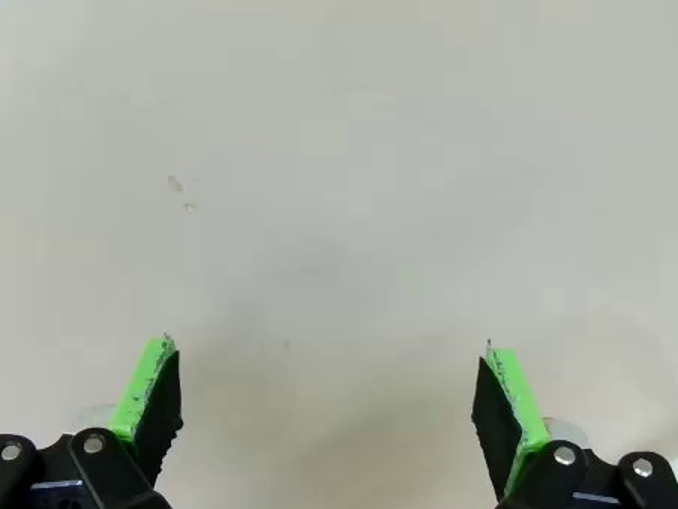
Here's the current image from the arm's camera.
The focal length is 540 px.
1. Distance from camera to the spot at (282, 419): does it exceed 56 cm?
no
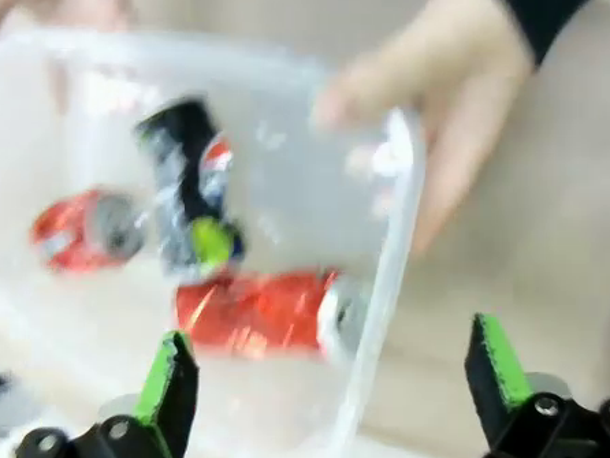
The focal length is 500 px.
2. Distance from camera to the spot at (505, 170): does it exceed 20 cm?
yes
